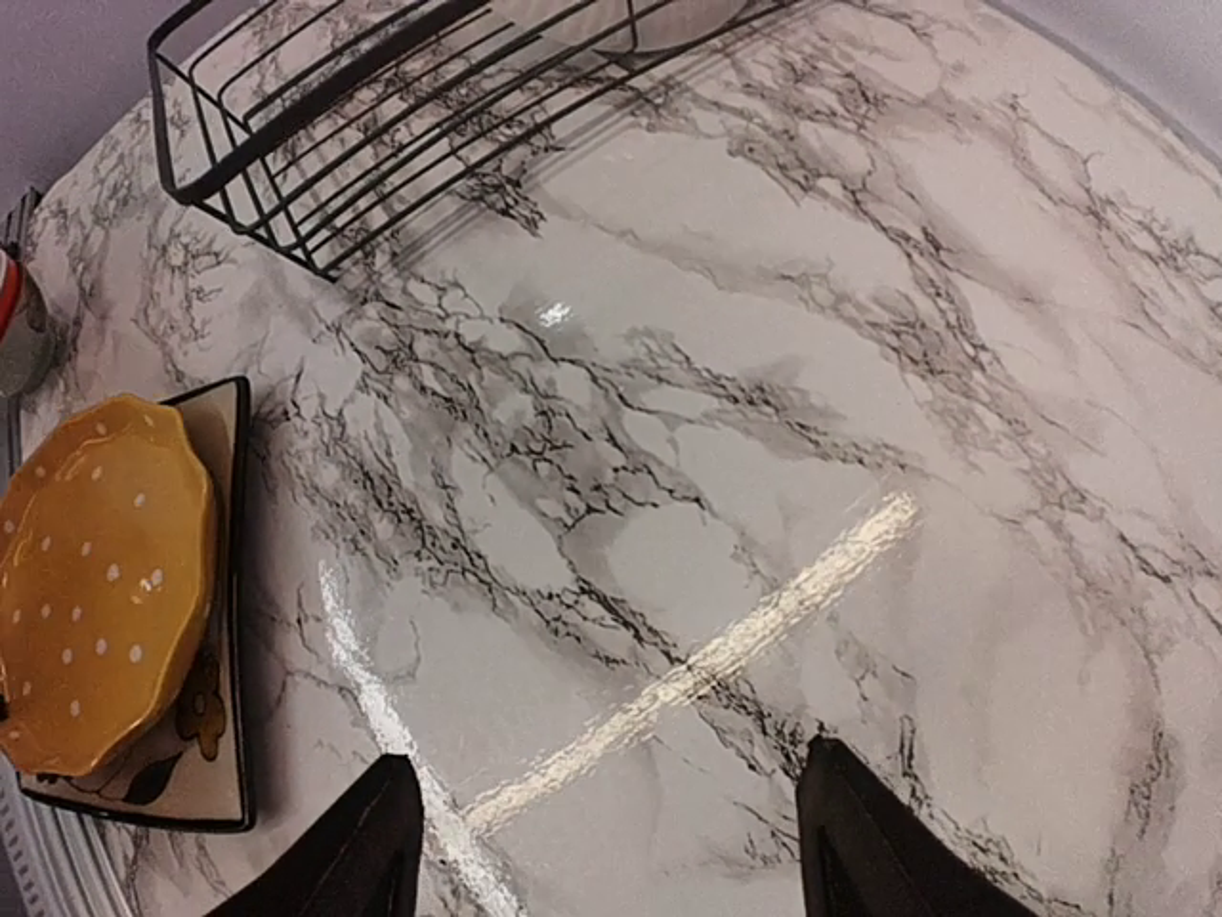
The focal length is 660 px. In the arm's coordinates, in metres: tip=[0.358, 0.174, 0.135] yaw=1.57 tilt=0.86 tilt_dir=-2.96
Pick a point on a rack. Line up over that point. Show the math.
Rack: at (260, 138)
Spot straight below the gripper: (681, 738)
Error right in the image ~ -0.129 m
Error up in the image ~ 0.197 m
Image right, in the arm's axes = (cos(yaw), sin(yaw)) = (cos(1.57), sin(1.57)) = (0.001, 1.000)
Image up, in the arm's axes = (-sin(yaw), cos(yaw)) = (-1.000, 0.001)
Move = error right * image right + error up * image up = -0.129 * (0.001, 1.000) + 0.197 * (-1.000, 0.001) = (-0.197, -0.129) m
New position = tip + move = (0.358, 0.174) + (-0.197, -0.129) = (0.161, 0.045) m
Length of the move = sqrt((-0.197)**2 + (-0.129)**2) = 0.235 m
Lined up before the move (within 0.02 m)? 0.235 >= 0.02, so no
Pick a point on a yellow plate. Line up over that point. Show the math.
Yellow plate: at (107, 514)
Spot straight below the gripper: (681, 738)
Error right in the image ~ -0.283 m
Error up in the image ~ 0.088 m
Image right, in the arm's axes = (cos(yaw), sin(yaw)) = (cos(1.57), sin(1.57)) = (0.001, 1.000)
Image up, in the arm's axes = (-sin(yaw), cos(yaw)) = (-1.000, 0.001)
Move = error right * image right + error up * image up = -0.283 * (0.001, 1.000) + 0.088 * (-1.000, 0.001) = (-0.088, -0.283) m
New position = tip + move = (0.358, 0.174) + (-0.088, -0.283) = (0.270, -0.109) m
Length of the move = sqrt((-0.088)**2 + (-0.283)**2) = 0.296 m
Lined up before the move (within 0.02 m)? 0.296 >= 0.02, so no
